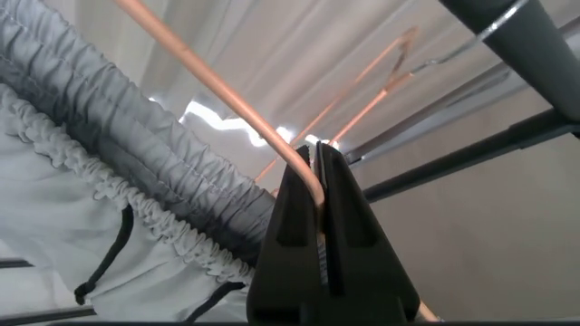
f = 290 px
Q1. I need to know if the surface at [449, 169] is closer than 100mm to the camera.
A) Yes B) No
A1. B

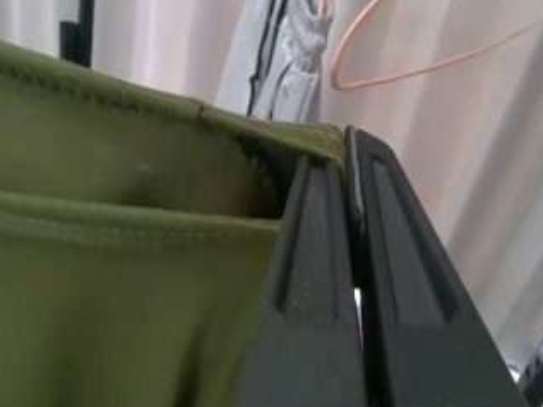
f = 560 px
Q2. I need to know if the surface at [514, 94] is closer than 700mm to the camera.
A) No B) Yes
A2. A

